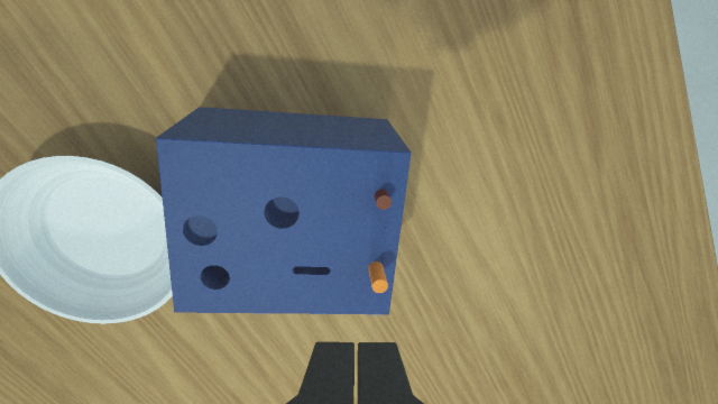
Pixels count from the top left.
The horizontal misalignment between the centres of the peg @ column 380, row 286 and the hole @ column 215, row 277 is 8.5 centimeters.
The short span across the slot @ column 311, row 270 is 0.5 centimeters.
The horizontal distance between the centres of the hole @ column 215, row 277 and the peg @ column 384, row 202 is 9.8 centimeters.
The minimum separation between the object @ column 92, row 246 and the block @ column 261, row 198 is 0.5 centimeters.
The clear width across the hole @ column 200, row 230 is 1.7 centimeters.
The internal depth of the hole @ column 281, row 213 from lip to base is 1.1 centimeters.
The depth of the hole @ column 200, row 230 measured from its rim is 0.5 centimeters.
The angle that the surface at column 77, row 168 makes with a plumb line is 38°.
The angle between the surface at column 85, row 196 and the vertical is 90°.
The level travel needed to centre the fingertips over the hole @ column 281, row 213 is 2.8 centimeters.
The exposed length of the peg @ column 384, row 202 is 0.8 centimeters.
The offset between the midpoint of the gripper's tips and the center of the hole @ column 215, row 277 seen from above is 7.6 centimeters.
